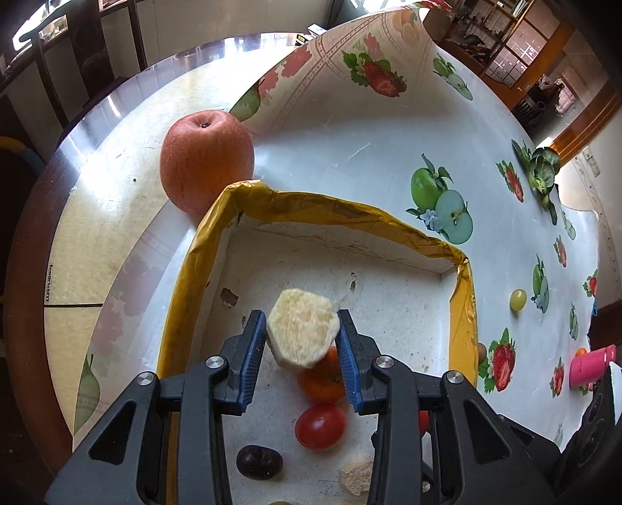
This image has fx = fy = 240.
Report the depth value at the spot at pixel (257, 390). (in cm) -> roughly 12.8 cm
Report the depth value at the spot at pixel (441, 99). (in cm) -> roughly 23.5 cm
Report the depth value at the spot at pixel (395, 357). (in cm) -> roughly 15.4 cm
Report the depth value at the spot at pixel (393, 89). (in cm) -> roughly 22.2 cm
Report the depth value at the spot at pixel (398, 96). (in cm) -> roughly 22.2 cm
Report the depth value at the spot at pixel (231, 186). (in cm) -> roughly 12.1 cm
